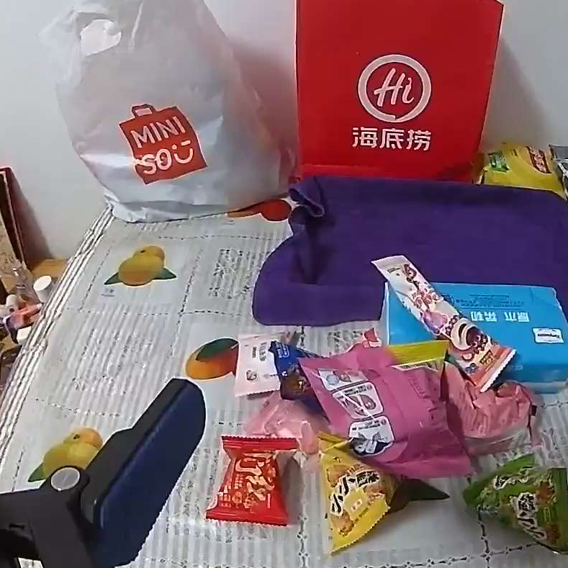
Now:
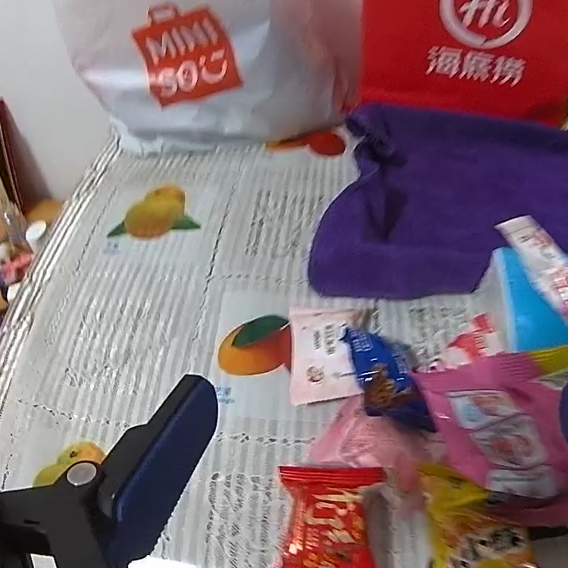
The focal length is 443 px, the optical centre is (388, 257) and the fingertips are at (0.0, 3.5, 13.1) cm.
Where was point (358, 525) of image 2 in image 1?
[272, 473]
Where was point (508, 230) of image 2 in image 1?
[381, 265]
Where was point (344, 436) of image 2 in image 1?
[269, 417]
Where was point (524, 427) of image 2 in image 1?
[368, 389]
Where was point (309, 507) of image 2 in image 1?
[238, 461]
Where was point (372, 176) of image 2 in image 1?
[300, 234]
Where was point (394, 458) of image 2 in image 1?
[301, 430]
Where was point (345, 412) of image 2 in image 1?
[271, 401]
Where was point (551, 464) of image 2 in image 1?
[386, 415]
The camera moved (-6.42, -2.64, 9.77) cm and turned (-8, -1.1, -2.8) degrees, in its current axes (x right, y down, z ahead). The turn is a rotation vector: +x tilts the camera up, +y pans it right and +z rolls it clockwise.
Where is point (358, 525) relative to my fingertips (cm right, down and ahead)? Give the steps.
Same point in image 1: (272, 473)
Lens distortion: noticeable, but triangulation still works here
With the camera's turn undone = (272, 473) rotated by (8, 1.1, 2.8) degrees = (279, 395)
Parallax in y = 395 - 525 = -130 px
Pixels from centre = 395 - 257 = 138 px
Depth = (focal length * move down - pixels from centre * move ahead) / parallax = (443 * (-2.64) - 138 * 9.77) / (-130) = (-1169.52 - 1348.26) / (-130) = -2517.78 / (-130) = 19.4 cm
Right of the camera: about -1.6 cm
Down from the camera: about 13.6 cm
From the fingertips = (right, down, depth) - fingertips = (-1.6, 13.6, 19.4) - (0.0, 3.5, 13.1) = (-1.6, 10.1, 6.3) cm
Between the fingers? no
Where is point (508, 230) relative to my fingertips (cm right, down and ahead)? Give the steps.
Same point in image 1: (381, 265)
Lens distortion: small
With the camera's turn undone = (381, 265) rotated by (8, 1.1, 2.8) degrees = (391, 203)
Parallax in x = 391 - 508 = -117 px
Pixels from centre = 391 - 388 = 3 px
Depth = (focal length * move right - pixels from centre * move ahead) / parallax = (443 * (-6.42) - 3 * 9.77) / (-117) = (-2844.06 - 29.31) / (-117) = -2873.37 / (-117) = 24.6 cm
Right of the camera: about 6.8 cm
Down from the camera: about -1.5 cm
From the fingertips = (right, down, depth) - fingertips = (6.8, -1.5, 24.6) - (0.0, 3.5, 13.1) = (6.8, -5.0, 11.5) cm
Between the fingers? no
